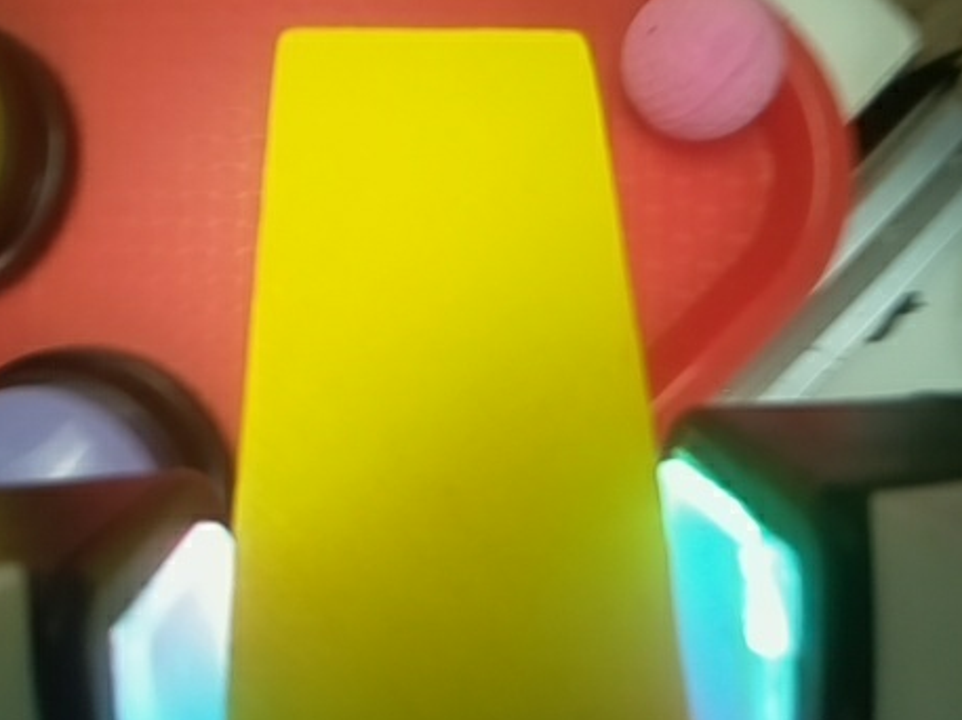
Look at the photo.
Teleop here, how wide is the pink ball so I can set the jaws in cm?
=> about 3.9 centimeters
